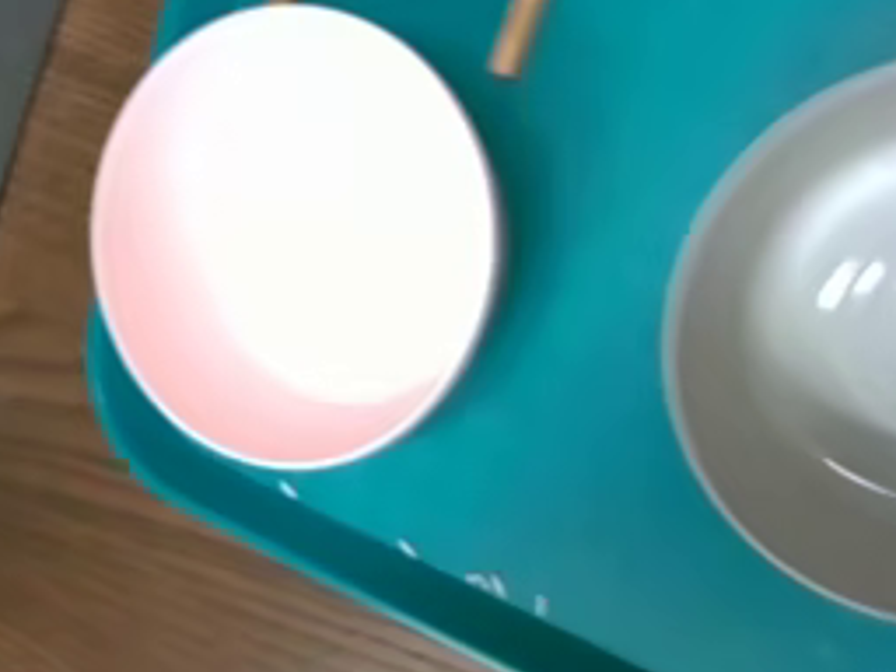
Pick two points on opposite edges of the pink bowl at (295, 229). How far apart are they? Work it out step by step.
Actual size ≈ 11.9 cm
Edges: (295, 8), (295, 467)
Apparent size = 467 − 8 = 459 px
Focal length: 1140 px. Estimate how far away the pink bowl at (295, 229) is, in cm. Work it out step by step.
Depth = focal length × actual size ÷ apparent size = 1140 × 11.9 ÷ 459 = 29.6 cm
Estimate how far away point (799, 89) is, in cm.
28.0
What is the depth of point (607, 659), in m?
0.320
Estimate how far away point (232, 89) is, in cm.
30.9
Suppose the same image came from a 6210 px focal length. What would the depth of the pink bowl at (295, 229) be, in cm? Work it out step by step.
Depth = focal length × actual size ÷ apparent size = 6210 × 11.9 ÷ 459 = 161.0 cm
